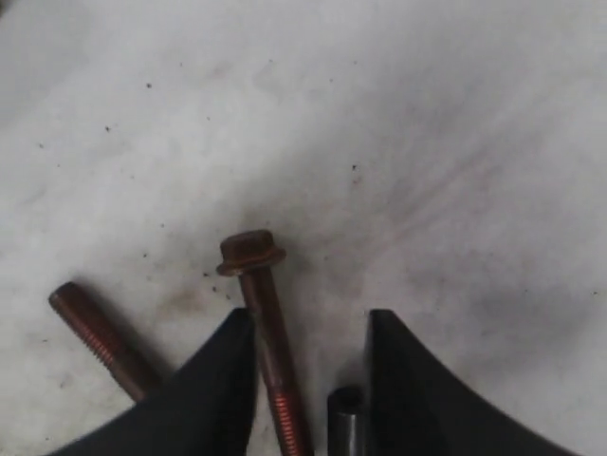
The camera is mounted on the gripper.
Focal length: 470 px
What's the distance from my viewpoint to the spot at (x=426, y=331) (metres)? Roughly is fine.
0.14 m

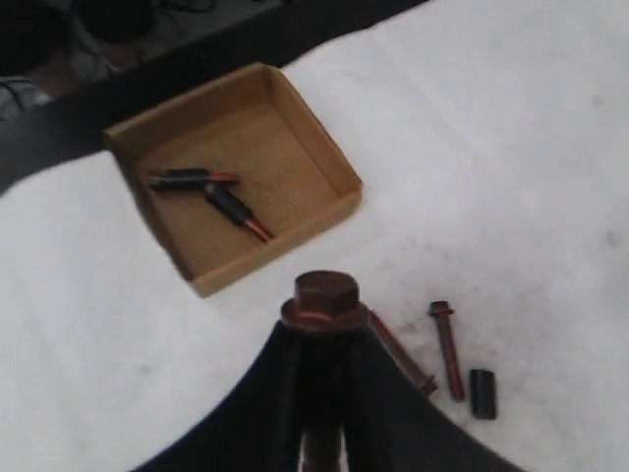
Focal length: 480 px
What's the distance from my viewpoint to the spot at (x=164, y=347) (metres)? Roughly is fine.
0.38 m

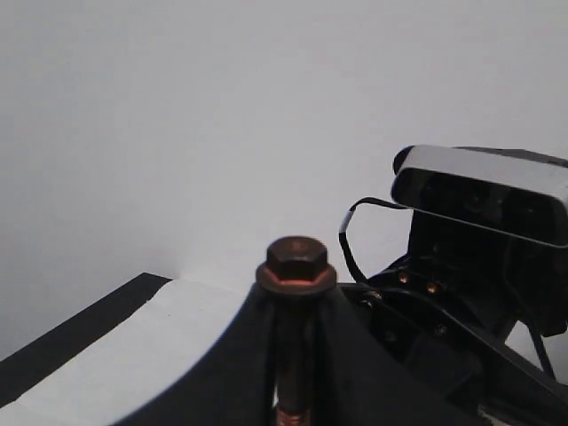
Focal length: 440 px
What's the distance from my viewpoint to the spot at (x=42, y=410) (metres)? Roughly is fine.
0.51 m

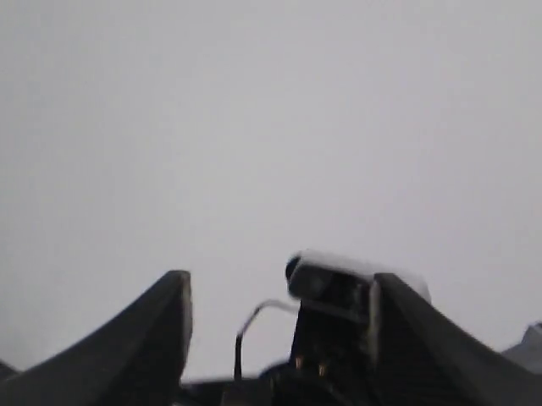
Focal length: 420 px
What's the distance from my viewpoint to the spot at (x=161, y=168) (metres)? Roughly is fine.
0.56 m

